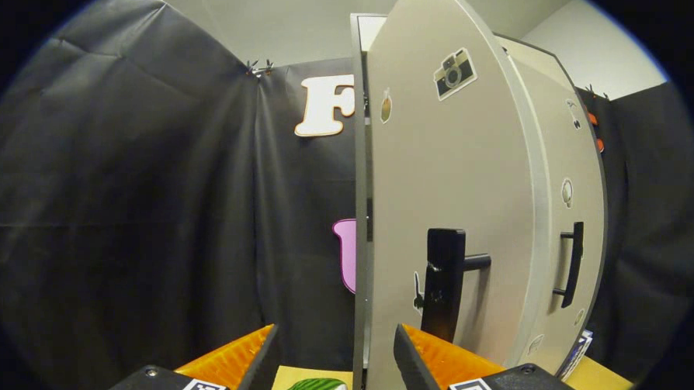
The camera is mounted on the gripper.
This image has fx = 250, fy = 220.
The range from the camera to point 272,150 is 900 millimeters.
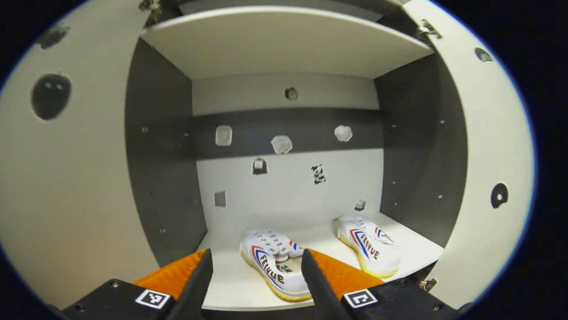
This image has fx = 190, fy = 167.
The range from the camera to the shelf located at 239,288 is 209 millimeters.
